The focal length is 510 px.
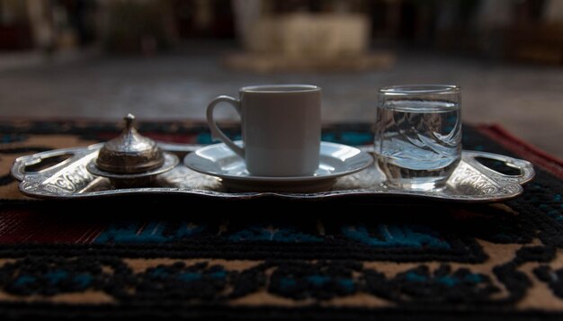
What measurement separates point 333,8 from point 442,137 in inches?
261

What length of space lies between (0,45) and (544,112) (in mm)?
4809

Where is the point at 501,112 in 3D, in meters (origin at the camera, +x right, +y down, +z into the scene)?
(0.77, -0.17, 1.76)

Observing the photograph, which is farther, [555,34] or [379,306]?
[555,34]

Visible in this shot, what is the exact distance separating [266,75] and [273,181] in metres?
2.92

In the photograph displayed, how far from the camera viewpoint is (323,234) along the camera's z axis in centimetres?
41

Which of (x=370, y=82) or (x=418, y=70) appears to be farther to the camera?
(x=418, y=70)

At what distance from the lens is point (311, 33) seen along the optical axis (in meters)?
4.06

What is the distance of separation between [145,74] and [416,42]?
471 centimetres

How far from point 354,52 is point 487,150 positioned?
11.9ft

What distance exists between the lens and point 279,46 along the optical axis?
4.21m

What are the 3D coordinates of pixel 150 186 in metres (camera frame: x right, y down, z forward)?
(-0.13, 0.03, 0.50)

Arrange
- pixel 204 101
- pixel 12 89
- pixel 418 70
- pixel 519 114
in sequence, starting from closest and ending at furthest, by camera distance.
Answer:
pixel 519 114 < pixel 204 101 < pixel 12 89 < pixel 418 70

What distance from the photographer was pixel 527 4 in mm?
4445

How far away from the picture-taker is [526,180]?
0.46 m

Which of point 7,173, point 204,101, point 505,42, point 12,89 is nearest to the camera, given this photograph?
point 7,173

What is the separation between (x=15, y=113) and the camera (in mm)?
1778

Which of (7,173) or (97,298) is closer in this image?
(97,298)

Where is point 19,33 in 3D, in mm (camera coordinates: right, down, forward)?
(-2482, -1200, 4789)

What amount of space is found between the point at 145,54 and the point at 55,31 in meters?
1.10

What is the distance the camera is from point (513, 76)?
297cm

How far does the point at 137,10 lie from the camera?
5270 mm

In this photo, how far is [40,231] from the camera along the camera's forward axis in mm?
418
